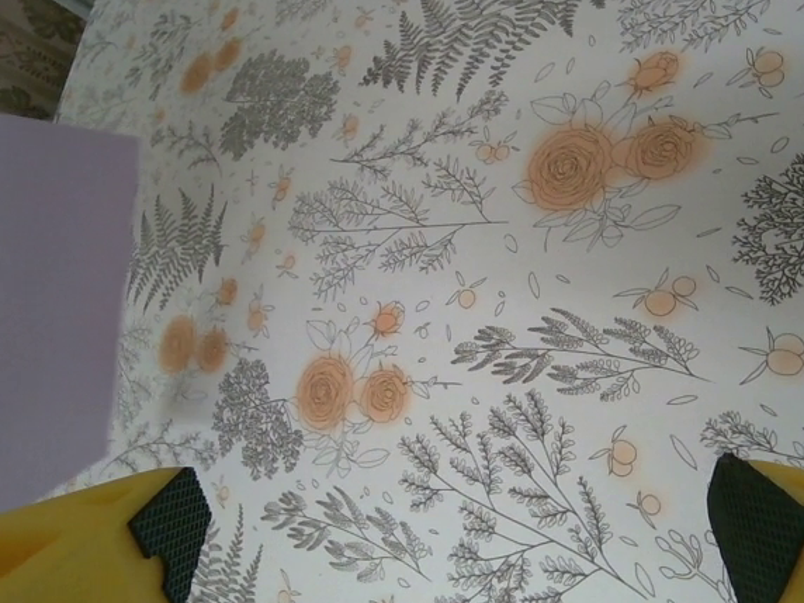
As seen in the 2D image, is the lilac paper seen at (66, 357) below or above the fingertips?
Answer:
above
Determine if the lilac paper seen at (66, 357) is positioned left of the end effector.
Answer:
yes
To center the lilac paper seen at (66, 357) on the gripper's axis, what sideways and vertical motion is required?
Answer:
19.6 cm to the left, 8.0 cm down
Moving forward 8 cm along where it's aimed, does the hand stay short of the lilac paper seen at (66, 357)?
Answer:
yes
